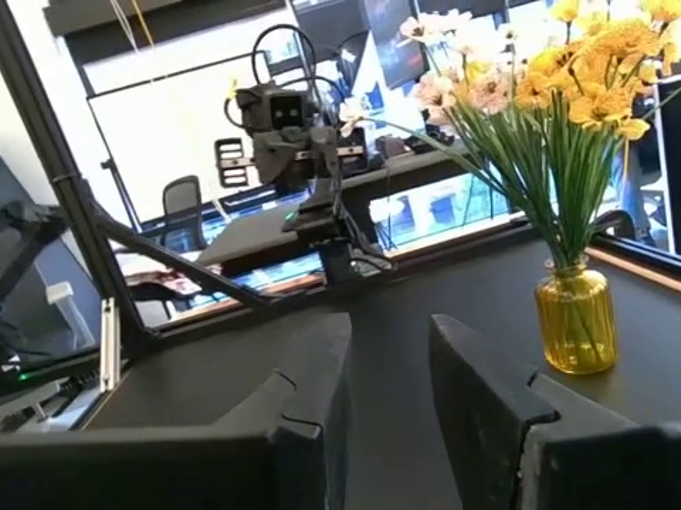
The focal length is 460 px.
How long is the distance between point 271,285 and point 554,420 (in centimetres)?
80.4

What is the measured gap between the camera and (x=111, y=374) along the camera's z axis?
0.70 metres

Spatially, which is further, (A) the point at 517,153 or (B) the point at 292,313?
(B) the point at 292,313

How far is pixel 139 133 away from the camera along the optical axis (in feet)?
10.68

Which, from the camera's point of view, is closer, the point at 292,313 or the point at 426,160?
the point at 292,313

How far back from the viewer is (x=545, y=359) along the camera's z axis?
0.44 metres

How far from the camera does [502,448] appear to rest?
6.9 cm

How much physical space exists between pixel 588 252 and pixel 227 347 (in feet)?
1.80

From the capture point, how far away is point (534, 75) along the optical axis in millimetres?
319

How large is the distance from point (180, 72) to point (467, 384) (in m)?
3.53

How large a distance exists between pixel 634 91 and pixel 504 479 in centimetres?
29.8

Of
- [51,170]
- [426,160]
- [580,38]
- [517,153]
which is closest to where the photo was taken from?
[580,38]

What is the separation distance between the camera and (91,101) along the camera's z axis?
3.21 meters

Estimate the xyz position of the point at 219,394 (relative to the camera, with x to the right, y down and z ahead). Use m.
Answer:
(-0.147, 0.171, 0.568)

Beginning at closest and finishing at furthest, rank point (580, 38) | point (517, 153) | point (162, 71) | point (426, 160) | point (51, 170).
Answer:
point (580, 38) < point (517, 153) < point (51, 170) < point (426, 160) < point (162, 71)

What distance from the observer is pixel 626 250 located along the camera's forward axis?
608mm

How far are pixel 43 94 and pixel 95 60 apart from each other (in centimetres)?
294.7

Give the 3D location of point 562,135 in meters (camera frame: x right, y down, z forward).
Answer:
(0.162, -0.087, 0.330)

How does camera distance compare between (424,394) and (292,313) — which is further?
(292,313)

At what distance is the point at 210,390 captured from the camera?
58.7cm

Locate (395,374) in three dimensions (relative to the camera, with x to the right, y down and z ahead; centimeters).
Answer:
(5.9, 12.9, 49.4)

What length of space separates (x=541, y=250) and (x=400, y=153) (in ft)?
1.82

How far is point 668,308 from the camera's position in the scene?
468 mm
